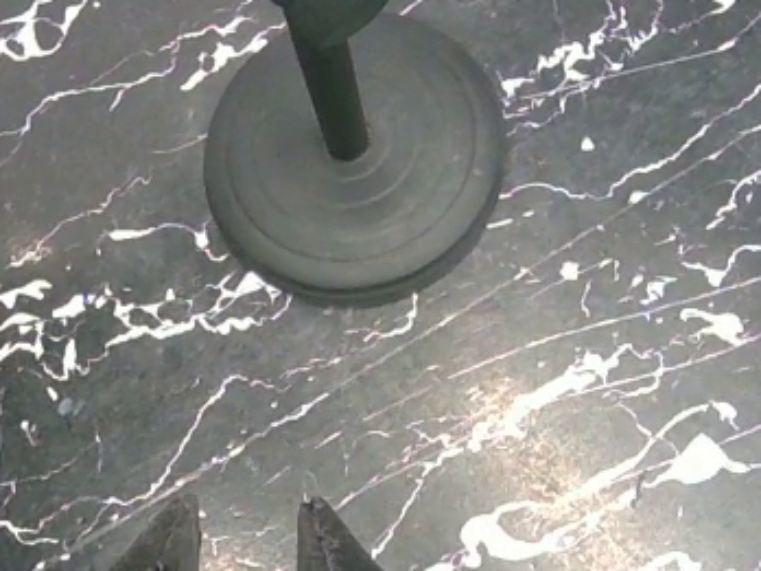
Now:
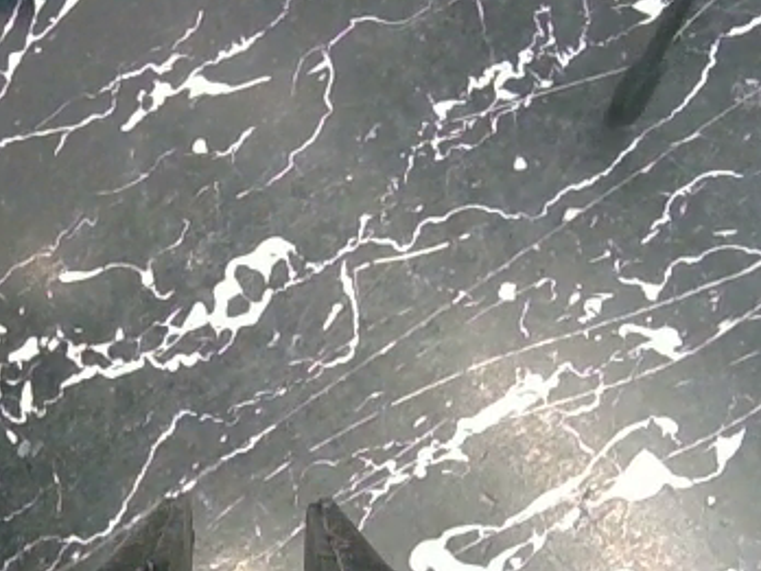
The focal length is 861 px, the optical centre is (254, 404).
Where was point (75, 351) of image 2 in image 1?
[123, 310]
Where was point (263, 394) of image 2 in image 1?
[317, 362]
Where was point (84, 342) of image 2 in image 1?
[132, 301]
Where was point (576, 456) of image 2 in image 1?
[633, 436]
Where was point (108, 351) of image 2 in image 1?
[157, 311]
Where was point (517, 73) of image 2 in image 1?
[587, 54]
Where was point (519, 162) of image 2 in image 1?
[586, 143]
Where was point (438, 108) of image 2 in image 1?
[506, 85]
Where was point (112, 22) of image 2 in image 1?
out of view
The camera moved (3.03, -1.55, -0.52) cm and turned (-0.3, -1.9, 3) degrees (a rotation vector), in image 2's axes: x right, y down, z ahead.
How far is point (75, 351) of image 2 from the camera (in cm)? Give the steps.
In image 1: (123, 310)
Lens distortion: small
Without the rotation = (123, 310) rotated by (0.3, 1.9, -3) degrees = (147, 312)
Parallax in x = 147 − 75 = 72 px
Pixels from centre = 147 − 254 = -107 px
Depth = (focal length × move right − pixels from centre × move ahead) ÷ parallax = (861 × 3.03 − (-107) × (-0.52)) ÷ 72 = (2608.83 − 55.64) ÷ 72 = 2553.19 ÷ 72 = 35.5 cm
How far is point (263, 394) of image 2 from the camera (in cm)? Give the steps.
In image 1: (317, 362)
Lens distortion: small
Without the rotation = (317, 362) rotated by (0.3, 1.9, -3) degrees = (343, 353)
Parallax in x = 343 − 263 = 80 px
Pixels from centre = 343 − 254 = 89 px
Depth = (focal length × move right − pixels from centre × move ahead) ÷ parallax = (861 × 3.03 − 89 × (-0.52)) ÷ 80 = (2608.83 − (-46.28)) ÷ 80 = 2655.11 ÷ 80 = 33.2 cm
